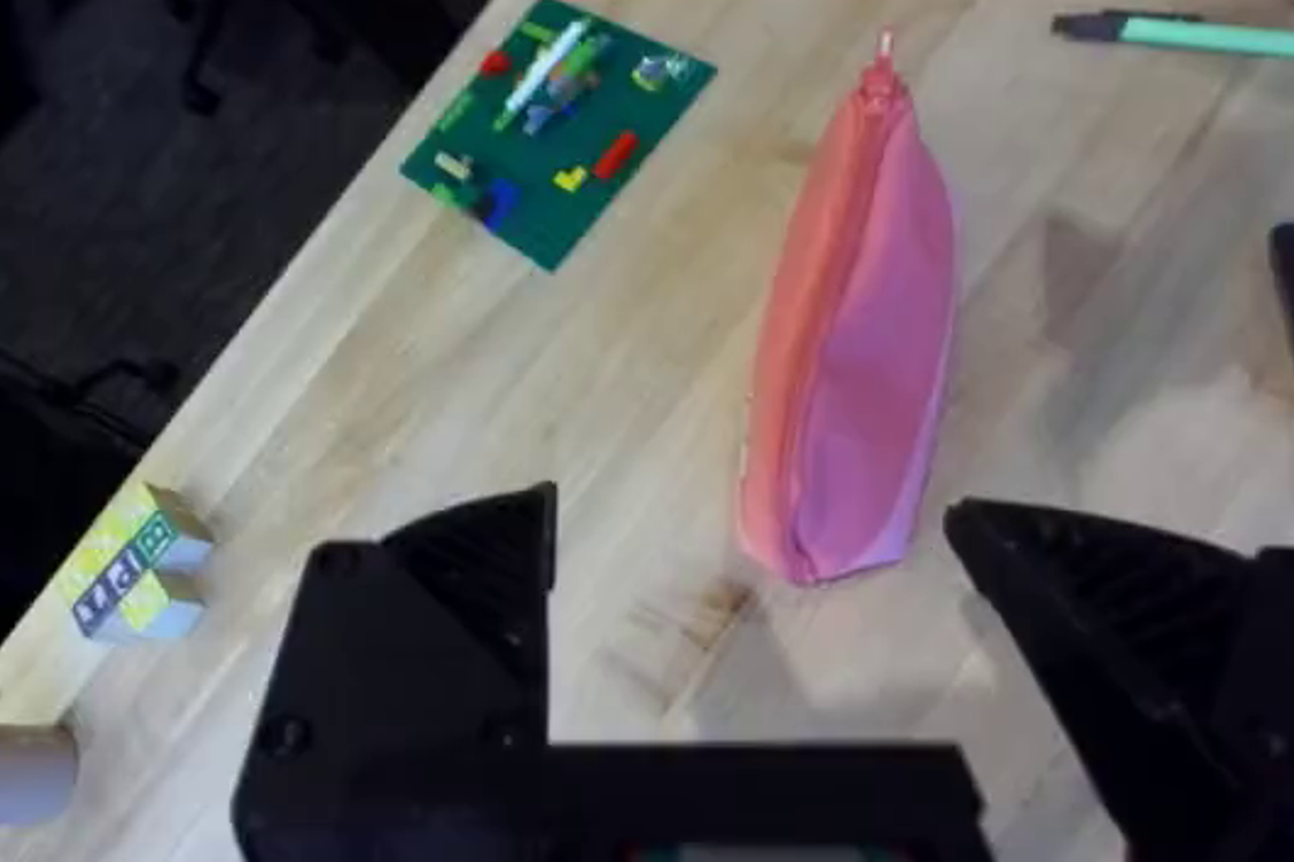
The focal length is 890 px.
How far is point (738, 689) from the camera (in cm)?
41.7
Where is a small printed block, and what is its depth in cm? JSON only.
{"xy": [135, 565], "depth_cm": 56.2}
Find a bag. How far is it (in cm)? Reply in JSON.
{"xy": [848, 377], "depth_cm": 36.1}
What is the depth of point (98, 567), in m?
0.574
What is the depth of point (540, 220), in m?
0.555
